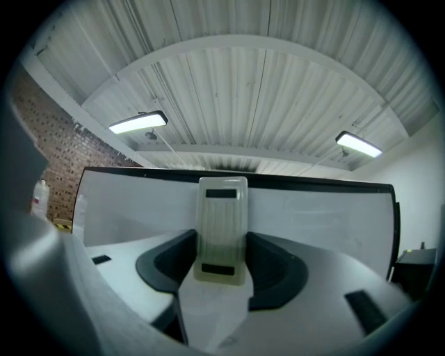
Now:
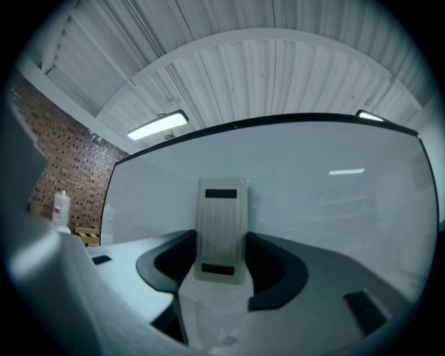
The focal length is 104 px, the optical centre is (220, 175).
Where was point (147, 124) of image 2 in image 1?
[128, 120]
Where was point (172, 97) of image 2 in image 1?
[156, 95]
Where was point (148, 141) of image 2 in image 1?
[132, 136]
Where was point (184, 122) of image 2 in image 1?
[163, 123]
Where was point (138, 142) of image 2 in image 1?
[121, 136]
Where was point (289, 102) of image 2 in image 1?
[273, 114]
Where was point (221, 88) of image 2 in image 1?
[205, 92]
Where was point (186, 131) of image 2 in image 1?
[169, 130]
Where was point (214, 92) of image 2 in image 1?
[198, 96]
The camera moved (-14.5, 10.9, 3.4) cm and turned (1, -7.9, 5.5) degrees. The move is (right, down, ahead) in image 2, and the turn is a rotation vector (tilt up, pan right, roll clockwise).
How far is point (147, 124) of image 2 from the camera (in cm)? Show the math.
Match in image 1: (128, 120)
Lens distortion: too large to triangulate
Depth ≈ 120.4 cm
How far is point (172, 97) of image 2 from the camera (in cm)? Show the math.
Match in image 1: (156, 95)
Lens distortion: too large to triangulate
Depth ≈ 124.0 cm
